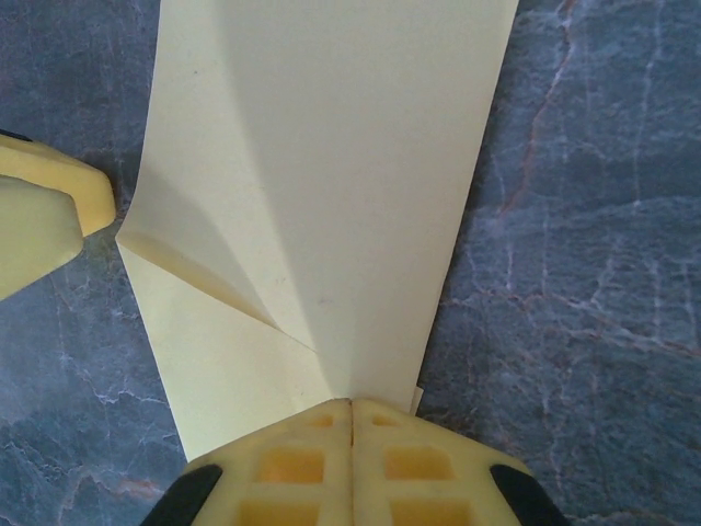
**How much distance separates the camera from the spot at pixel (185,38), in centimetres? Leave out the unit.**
11.3

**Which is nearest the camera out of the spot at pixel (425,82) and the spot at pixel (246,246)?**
spot at pixel (425,82)

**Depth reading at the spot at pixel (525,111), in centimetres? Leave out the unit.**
7.4

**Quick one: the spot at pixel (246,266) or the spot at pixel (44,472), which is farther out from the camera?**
spot at pixel (44,472)

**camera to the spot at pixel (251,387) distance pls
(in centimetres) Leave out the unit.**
10.8

